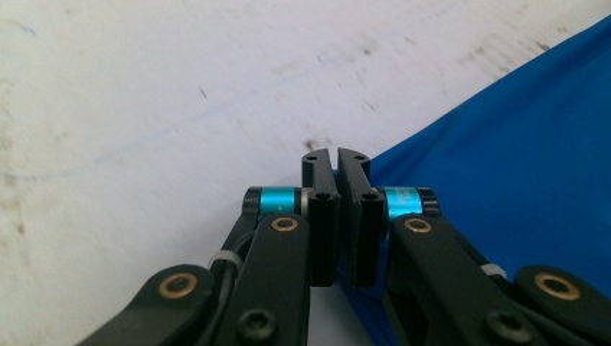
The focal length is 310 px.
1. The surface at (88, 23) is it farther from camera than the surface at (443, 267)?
Yep
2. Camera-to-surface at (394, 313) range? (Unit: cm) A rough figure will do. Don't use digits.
Eight centimetres
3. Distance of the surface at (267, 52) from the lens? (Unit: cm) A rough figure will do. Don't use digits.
Seventeen centimetres
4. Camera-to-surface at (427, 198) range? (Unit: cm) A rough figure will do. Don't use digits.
Nine centimetres
